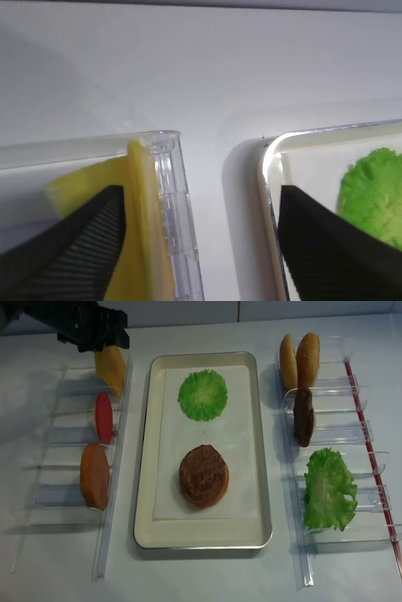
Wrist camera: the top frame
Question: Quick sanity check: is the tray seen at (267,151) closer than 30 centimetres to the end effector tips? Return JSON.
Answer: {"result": true}

